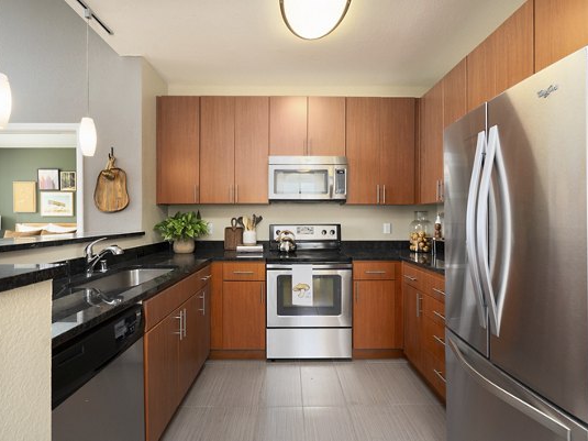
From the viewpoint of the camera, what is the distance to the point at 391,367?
2.92 meters

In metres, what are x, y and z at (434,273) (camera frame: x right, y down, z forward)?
(0.94, 0.35, 2.35)

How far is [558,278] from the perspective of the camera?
3.39ft

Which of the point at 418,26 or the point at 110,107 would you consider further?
the point at 110,107

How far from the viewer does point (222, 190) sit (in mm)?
3324

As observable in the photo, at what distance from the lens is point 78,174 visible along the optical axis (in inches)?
114

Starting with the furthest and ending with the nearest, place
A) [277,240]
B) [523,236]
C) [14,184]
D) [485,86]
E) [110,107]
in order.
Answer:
[14,184]
[277,240]
[110,107]
[485,86]
[523,236]

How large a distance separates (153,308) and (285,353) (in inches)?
62.6

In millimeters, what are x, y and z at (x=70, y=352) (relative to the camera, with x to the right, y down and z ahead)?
(-660, 390, 1025)

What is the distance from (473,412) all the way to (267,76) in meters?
3.02

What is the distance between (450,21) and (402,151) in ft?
3.89

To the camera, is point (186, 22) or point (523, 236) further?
point (186, 22)

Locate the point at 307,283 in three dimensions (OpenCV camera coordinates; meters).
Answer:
(0.11, 0.54, 3.00)

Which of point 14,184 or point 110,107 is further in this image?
point 14,184

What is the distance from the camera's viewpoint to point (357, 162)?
335cm

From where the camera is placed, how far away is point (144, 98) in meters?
2.99

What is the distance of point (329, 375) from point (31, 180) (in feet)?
21.9

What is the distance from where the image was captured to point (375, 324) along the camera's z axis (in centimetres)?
305

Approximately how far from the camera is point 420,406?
91.8 inches

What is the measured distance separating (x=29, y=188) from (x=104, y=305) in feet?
21.9

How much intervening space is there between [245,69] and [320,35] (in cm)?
152

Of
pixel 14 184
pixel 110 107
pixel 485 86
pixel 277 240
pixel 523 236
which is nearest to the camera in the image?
pixel 523 236

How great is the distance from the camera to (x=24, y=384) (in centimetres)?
64
